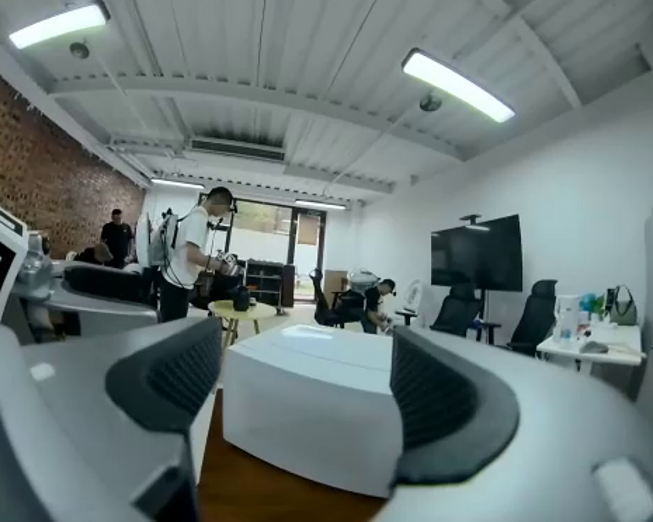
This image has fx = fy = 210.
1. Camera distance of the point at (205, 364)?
0.079 m
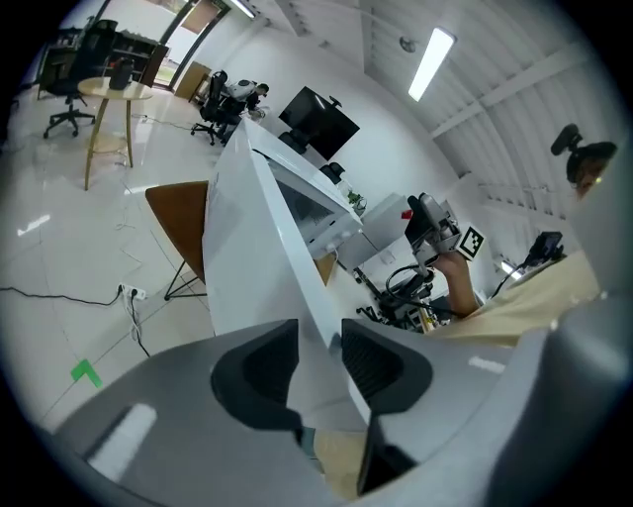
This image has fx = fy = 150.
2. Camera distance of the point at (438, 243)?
0.286 m
